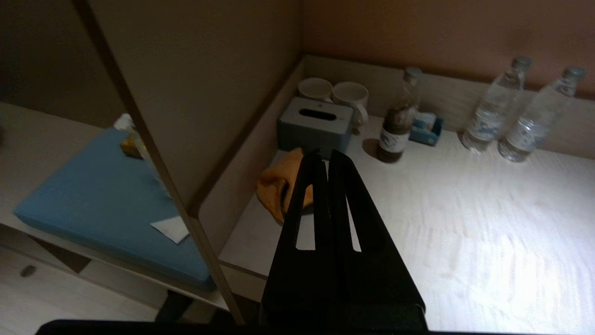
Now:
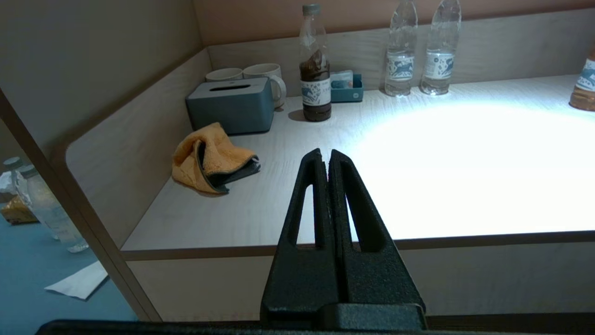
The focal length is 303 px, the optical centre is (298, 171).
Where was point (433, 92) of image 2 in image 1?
[510, 155]
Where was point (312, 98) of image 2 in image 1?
[388, 145]
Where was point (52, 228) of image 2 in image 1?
[156, 178]
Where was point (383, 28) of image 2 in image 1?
[483, 82]
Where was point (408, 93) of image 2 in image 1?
[484, 148]
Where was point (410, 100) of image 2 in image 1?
[482, 160]
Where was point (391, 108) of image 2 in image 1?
[459, 166]
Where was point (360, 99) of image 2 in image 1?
[433, 144]
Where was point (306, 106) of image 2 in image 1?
[380, 147]
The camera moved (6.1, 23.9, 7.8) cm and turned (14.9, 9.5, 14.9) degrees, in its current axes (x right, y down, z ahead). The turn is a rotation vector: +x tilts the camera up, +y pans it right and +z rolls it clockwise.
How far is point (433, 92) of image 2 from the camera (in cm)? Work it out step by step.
In image 1: (510, 155)
Lens distortion: small
With the camera's turn undone = (510, 155) rotated by (-14.9, -9.5, -14.9) degrees = (442, 188)
Shift in y = 188 - 92 = 96 px
Pixels from centre = 188 - 171 = 17 px
Depth = (focal length · move down - pixels from centre · move ahead) / shift = (303 · 23.9 - 17 · 7.8) / 96 = (7241.7 - 132.6) / 96 = 7109.1 / 96 = 74.1 cm
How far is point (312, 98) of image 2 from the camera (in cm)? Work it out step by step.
In image 1: (388, 145)
Lens distortion: small
With the camera's turn undone = (388, 145) rotated by (-14.9, -9.5, -14.9) degrees = (337, 208)
Shift in y = 208 - 98 = 110 px
Pixels from centre = 208 - 171 = 37 px
Depth = (focal length · move down - pixels from centre · move ahead) / shift = (303 · 23.9 - 37 · 7.8) / 110 = (7241.7 - 288.6) / 110 = 6953.1 / 110 = 63.2 cm
